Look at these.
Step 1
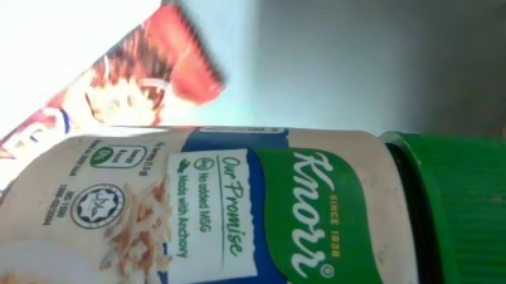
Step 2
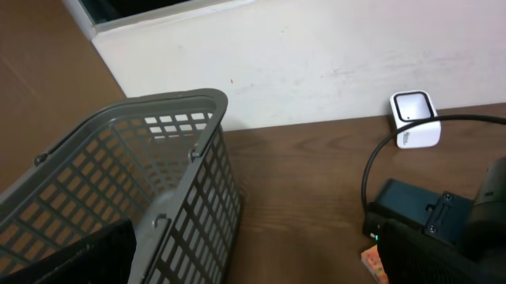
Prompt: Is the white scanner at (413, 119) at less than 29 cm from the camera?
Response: Nope

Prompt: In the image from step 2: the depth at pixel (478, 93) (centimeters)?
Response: 63.3 cm

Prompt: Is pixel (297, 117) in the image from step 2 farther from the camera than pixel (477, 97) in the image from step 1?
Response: Yep

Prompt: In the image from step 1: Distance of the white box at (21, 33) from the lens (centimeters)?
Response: 20.1 cm

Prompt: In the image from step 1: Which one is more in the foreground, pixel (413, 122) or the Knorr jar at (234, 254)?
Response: The Knorr jar at (234, 254)

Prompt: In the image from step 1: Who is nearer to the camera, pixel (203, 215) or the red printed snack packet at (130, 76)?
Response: Pixel (203, 215)

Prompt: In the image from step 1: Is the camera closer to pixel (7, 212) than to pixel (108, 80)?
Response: Yep

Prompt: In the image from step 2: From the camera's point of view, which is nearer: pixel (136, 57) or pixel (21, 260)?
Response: Pixel (21, 260)

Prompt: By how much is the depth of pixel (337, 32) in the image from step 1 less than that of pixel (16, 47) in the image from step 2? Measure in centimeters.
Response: 28.9 cm

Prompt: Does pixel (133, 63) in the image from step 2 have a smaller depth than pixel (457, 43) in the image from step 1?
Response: Nope

